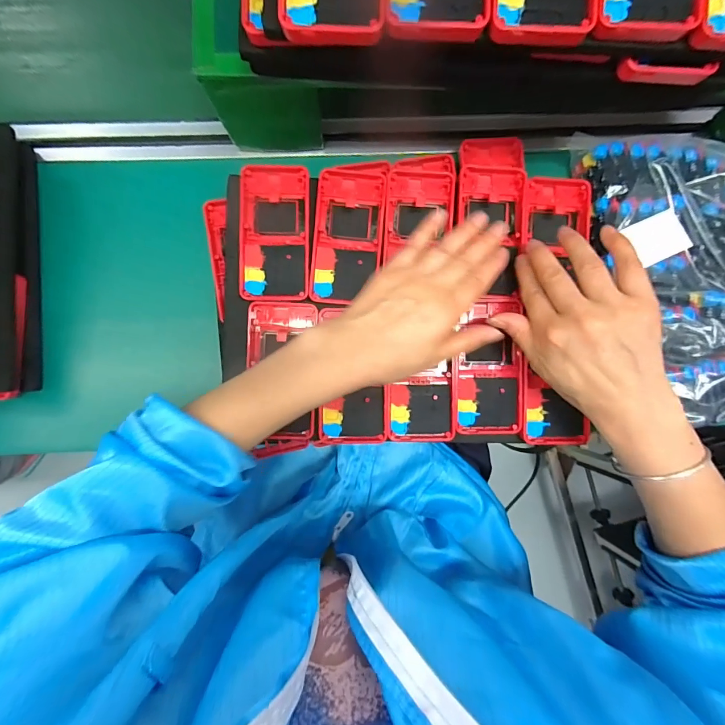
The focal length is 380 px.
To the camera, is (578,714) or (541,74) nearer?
(578,714)

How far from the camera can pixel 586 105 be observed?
1.436 feet

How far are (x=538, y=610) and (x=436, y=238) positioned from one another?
298mm

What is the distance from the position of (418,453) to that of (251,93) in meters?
0.385

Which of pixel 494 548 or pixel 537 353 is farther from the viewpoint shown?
pixel 494 548

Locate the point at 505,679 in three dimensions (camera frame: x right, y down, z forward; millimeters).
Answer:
(85, 187, 226)

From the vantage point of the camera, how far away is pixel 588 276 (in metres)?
0.278

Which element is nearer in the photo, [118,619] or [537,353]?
[118,619]

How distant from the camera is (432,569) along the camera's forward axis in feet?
1.198

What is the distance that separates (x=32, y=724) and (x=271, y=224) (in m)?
0.350

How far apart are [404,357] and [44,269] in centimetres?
38.9

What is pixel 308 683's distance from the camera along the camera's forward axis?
0.698ft

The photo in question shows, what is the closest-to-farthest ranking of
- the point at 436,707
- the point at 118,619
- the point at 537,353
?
1. the point at 436,707
2. the point at 118,619
3. the point at 537,353

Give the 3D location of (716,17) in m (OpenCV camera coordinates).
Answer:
(0.218, -0.213, 0.228)

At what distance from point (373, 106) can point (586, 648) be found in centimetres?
59.1

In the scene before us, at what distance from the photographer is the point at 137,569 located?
0.228 m

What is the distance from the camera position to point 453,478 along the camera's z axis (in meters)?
0.426

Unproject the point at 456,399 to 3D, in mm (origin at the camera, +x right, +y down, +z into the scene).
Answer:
(85, 33, 342)

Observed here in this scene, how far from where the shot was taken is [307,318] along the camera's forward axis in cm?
33.2

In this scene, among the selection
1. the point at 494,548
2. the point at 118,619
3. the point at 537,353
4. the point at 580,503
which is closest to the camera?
the point at 118,619

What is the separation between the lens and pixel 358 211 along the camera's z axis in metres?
0.354

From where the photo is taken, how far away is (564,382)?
0.961 ft

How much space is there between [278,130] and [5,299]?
1.011 ft
